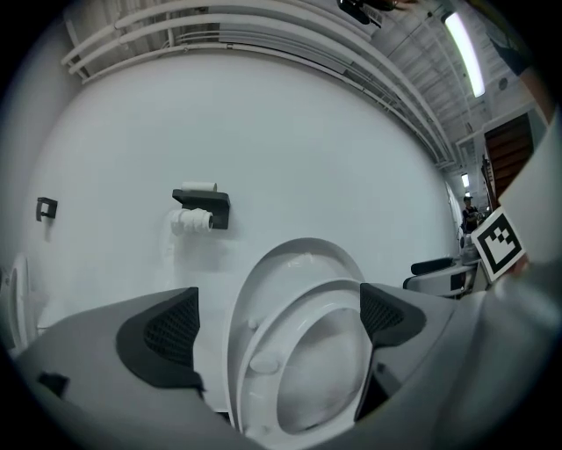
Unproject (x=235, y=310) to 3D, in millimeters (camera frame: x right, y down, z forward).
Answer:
(-74, 138, 186)

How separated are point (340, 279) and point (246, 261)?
12.34 inches

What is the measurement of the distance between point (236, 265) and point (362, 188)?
2.438 ft

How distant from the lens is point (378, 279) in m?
0.608

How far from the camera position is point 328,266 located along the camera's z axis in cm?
30.8

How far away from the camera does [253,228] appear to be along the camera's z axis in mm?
459

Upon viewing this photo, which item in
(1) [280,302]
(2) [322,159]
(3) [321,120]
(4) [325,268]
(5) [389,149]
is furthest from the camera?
(5) [389,149]

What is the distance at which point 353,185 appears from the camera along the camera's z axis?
656 mm

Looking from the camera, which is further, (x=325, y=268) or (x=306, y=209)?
(x=306, y=209)

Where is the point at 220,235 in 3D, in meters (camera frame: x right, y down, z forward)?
(-0.203, 0.034, 0.421)

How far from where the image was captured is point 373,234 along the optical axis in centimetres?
64.5

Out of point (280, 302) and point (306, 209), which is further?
point (306, 209)

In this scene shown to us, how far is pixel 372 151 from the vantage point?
0.807 meters

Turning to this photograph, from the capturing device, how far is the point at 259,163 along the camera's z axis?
20.08 inches

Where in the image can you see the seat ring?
[264,361]

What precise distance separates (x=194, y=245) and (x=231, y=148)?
400 mm

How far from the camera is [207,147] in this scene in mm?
454

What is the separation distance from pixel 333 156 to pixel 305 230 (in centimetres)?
46.0
